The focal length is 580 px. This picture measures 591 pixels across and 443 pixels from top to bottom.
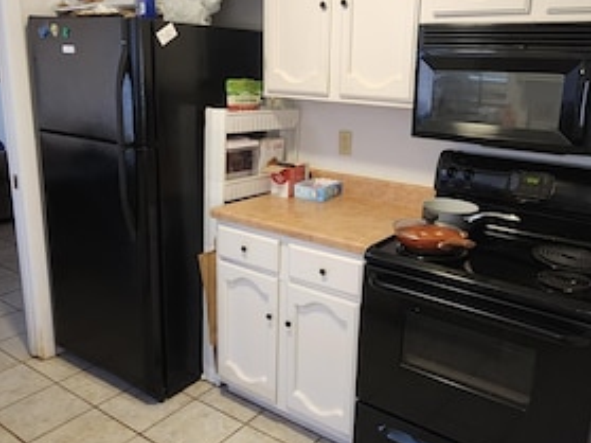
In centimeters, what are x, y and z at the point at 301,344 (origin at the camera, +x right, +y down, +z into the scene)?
(3, 45, 215)

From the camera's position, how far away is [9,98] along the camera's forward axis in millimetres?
2487

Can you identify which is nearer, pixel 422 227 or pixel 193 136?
pixel 422 227

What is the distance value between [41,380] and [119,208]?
3.09 ft

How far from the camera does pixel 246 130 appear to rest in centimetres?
240

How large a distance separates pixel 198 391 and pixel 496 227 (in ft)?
4.81

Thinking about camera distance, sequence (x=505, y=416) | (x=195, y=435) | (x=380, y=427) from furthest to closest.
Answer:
(x=195, y=435)
(x=380, y=427)
(x=505, y=416)

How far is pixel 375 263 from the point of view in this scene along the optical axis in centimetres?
179

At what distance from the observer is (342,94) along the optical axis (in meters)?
2.14

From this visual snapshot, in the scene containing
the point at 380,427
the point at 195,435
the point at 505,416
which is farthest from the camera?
the point at 195,435

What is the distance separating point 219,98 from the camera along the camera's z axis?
2400 millimetres

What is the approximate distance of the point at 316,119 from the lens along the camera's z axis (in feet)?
8.46

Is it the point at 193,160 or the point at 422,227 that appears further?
the point at 193,160

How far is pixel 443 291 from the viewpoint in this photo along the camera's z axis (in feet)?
5.38

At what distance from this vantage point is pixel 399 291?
5.71 ft

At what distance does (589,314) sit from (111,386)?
2.03 m

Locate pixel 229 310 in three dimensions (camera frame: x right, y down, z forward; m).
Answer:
(-0.26, 0.36, 2.37)

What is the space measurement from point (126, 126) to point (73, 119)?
32 cm

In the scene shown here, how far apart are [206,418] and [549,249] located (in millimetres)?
1486

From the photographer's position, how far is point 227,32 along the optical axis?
236cm

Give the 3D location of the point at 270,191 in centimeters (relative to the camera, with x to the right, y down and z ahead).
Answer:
(-11, -13, 255)

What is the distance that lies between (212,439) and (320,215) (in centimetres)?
96
